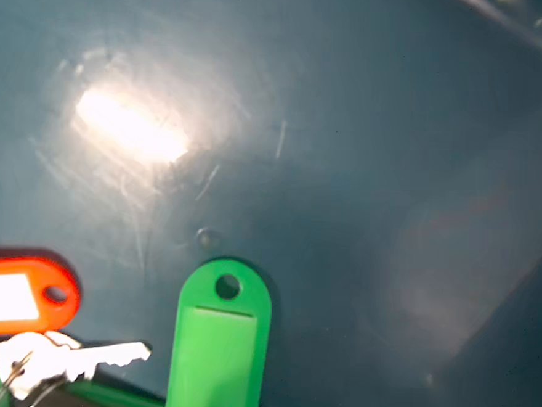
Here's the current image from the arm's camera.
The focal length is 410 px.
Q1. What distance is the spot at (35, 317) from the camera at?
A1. The spot at (35, 317) sits about 0.096 meters away.

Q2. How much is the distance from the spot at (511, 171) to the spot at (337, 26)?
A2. They're about 0.045 meters apart.

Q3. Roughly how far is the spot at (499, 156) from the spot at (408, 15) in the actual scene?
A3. Around 0.032 meters, point to point.

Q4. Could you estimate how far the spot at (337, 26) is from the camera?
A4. Its depth is about 0.085 meters.

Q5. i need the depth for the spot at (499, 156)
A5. Somewhere near 0.095 meters.

